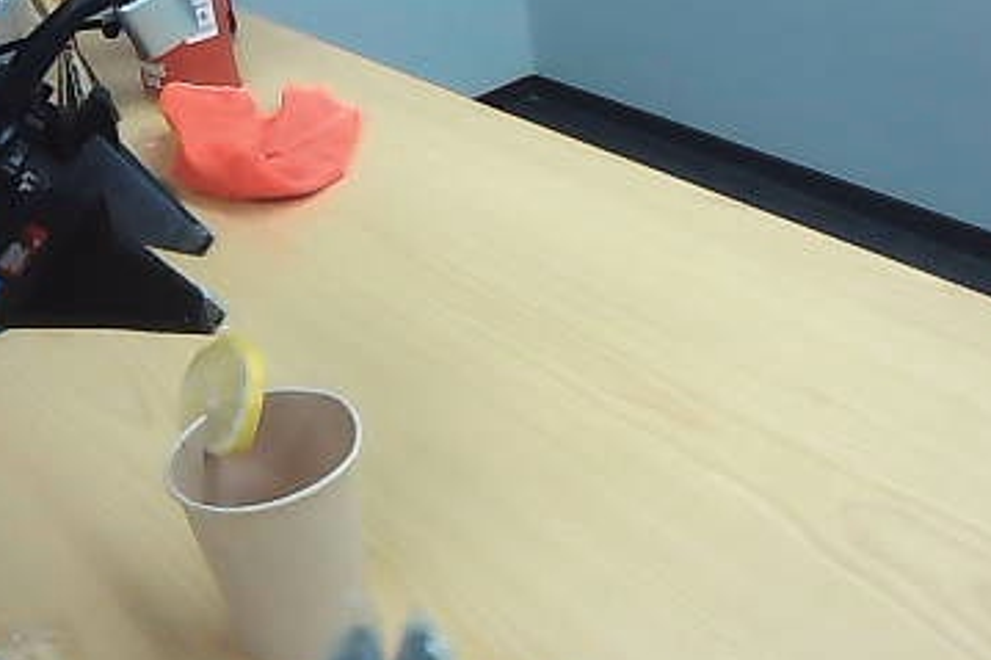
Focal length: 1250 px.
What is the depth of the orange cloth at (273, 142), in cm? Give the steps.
True size ≈ 13.6 cm
Endpoints: (175, 142), (360, 142)
Size in the image = 360 - 175 = 185 px
Depth = focal length · true size / size in the image = 1250 · 13.6 / 185 = 91.9 cm
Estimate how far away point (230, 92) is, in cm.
97.0
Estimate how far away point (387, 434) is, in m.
0.641
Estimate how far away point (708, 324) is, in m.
0.698
